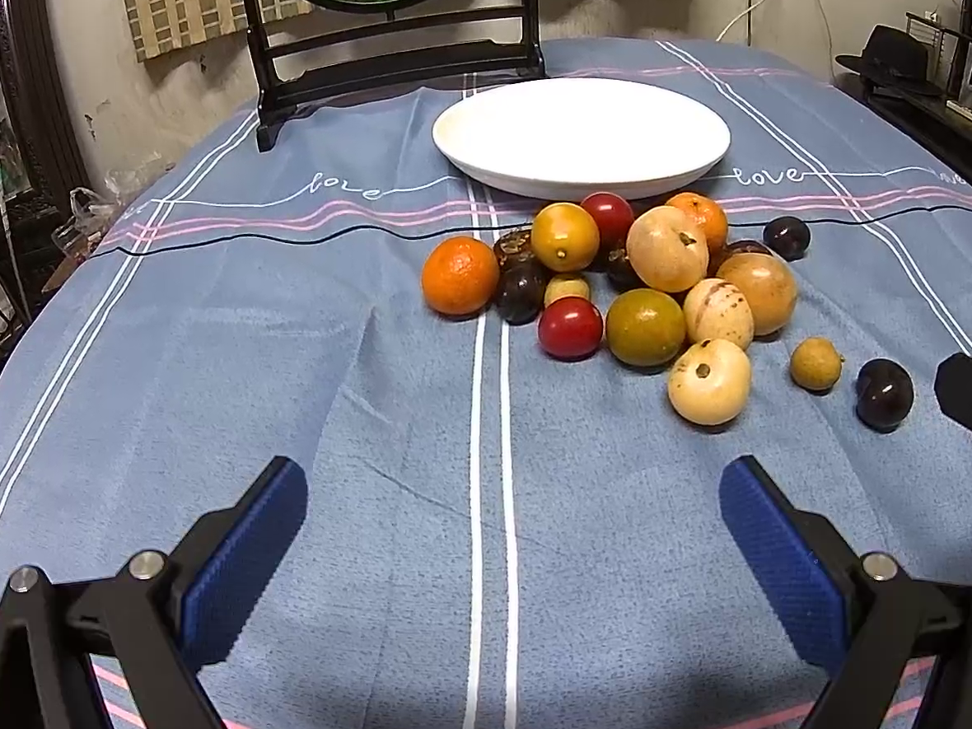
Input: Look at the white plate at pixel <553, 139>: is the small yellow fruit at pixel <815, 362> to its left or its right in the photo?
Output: right
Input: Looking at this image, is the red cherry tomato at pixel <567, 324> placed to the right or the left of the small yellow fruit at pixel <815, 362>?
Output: left
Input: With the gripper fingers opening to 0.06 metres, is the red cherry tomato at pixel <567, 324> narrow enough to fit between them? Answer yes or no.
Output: yes
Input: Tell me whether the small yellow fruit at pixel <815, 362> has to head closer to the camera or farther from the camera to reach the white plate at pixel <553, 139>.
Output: farther
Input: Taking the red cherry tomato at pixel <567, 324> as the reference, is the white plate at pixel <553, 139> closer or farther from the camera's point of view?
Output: farther
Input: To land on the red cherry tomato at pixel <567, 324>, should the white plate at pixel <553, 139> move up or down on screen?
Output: down
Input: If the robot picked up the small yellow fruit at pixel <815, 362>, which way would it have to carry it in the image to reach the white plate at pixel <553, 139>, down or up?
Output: up
